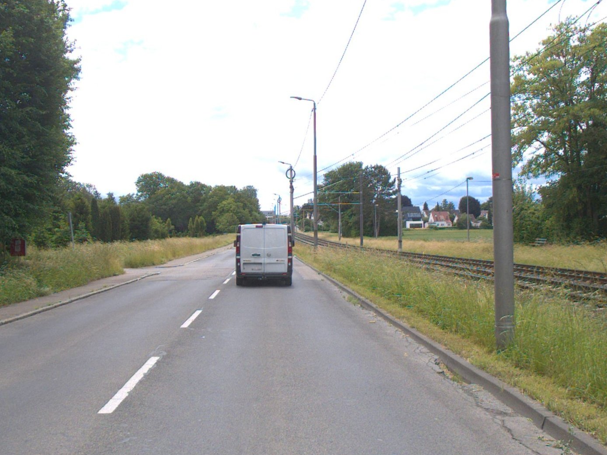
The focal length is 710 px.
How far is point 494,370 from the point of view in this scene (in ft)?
25.2

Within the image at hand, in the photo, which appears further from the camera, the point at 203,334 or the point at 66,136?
the point at 66,136

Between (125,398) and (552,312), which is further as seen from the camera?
(552,312)

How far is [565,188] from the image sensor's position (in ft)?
158

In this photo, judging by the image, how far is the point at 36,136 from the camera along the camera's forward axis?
27.1 meters

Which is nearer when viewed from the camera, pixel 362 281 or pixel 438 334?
pixel 438 334

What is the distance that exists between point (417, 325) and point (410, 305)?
272 centimetres

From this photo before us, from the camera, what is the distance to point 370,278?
1910 cm

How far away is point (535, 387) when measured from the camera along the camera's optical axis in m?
6.66

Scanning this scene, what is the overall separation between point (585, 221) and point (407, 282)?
38899 millimetres

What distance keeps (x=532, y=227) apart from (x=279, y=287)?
4206 centimetres

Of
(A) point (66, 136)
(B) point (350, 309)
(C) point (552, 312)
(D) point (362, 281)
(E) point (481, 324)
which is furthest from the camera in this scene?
(A) point (66, 136)

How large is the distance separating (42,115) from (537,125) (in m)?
34.1

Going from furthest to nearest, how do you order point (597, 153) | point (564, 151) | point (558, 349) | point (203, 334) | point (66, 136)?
point (564, 151)
point (597, 153)
point (66, 136)
point (203, 334)
point (558, 349)

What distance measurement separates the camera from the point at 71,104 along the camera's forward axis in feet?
95.3

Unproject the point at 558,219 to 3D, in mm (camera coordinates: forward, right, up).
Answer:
(52239, 18712, 566)

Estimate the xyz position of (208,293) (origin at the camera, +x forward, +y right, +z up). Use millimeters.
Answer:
(19724, -2677, -1764)

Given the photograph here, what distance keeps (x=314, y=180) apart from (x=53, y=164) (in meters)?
17.7

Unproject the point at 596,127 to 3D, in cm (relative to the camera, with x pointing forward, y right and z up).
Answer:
(4681, 1920, 623)

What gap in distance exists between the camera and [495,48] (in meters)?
8.57

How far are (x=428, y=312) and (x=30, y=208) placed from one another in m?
16.6

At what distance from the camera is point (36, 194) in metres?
24.6

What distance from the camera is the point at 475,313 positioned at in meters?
10.3
